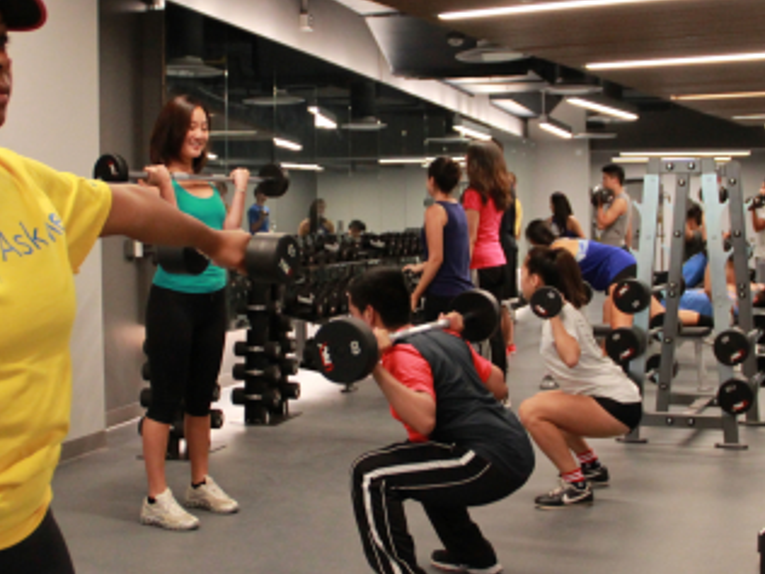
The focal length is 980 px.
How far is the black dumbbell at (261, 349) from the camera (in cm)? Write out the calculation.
Edges: (233, 347), (282, 350)
Real span ≈ 24.7 cm
Apparent span = √((282 − 233)² + (350 − 347)²) = 49 px
Depth = focal length × real span / apparent span = 980 × 24.7 / 49 = 494.0 cm
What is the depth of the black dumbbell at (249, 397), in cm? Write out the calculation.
Edges: (231, 396), (283, 397)
Real span ≈ 26.7 cm
Apparent span = √((283 − 231)² + (397 − 396)²) = 52 px
Depth = focal length × real span / apparent span = 980 × 26.7 / 52 = 503.2 cm
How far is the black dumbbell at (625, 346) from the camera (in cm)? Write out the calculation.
Edges: (604, 345), (647, 345)
Real span ≈ 19.8 cm
Apparent span = 647 − 604 = 43 px
Depth = focal length × real span / apparent span = 980 × 19.8 / 43 = 451.3 cm
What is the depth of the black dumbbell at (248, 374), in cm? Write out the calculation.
Edges: (231, 372), (281, 376)
Real span ≈ 25.7 cm
Apparent span = √((281 − 231)² + (376 − 372)²) = 50 px
Depth = focal length × real span / apparent span = 980 × 25.7 / 50 = 503.7 cm
